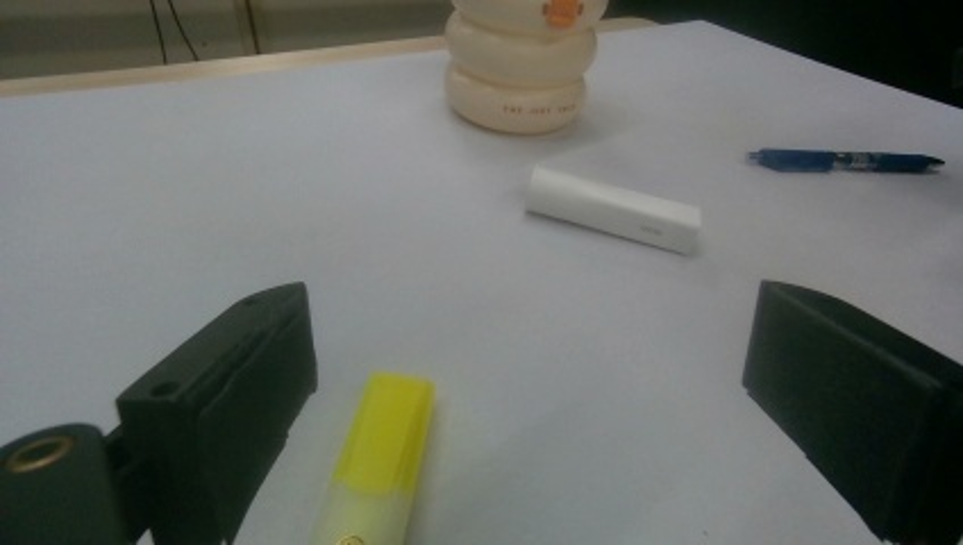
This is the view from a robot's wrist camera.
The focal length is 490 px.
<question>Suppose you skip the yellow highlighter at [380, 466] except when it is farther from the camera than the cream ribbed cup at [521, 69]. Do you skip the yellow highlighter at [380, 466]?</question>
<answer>Yes.</answer>
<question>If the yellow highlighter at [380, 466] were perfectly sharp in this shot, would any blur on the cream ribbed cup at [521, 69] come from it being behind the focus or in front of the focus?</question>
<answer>Behind the focus.</answer>
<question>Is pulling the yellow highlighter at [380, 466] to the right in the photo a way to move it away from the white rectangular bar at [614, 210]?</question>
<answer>No.</answer>
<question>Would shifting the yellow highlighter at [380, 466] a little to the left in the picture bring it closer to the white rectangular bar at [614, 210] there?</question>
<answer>No.</answer>
